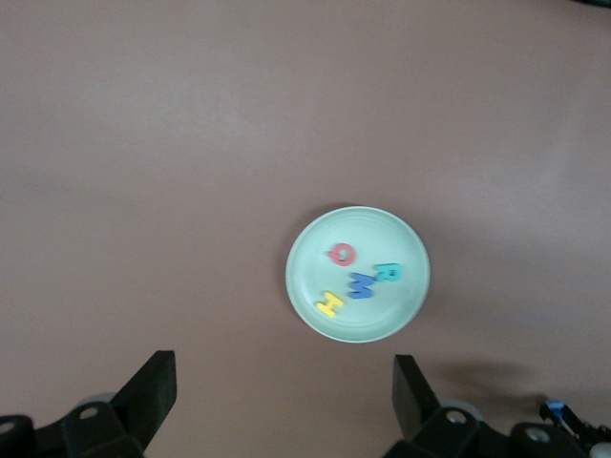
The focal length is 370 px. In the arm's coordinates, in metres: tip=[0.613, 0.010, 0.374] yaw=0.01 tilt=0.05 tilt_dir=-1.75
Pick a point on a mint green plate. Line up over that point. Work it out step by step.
Mint green plate: at (366, 310)
Where the gripper would land: (303, 242)
Offset right in the picture ~ 0.091 m
Offset up in the picture ~ -0.107 m
Picture right, in the arm's axes = (cos(yaw), sin(yaw)) = (cos(0.01), sin(0.01)) = (1.000, 0.010)
Picture up, in the arm's axes = (-sin(yaw), cos(yaw)) = (-0.010, 1.000)
Move = offset right * picture right + offset up * picture up = 0.091 * (1.000, 0.010) + (-0.107) * (-0.010, 1.000) = (0.092, -0.106) m
Target = tip + move = (0.613, 0.010) + (0.092, -0.106) = (0.705, -0.096) m
Length of the move = sqrt(0.092**2 + (-0.106)**2) = 0.140 m
Lined up already (within 0.02 m)? 0.140 >= 0.02, so no
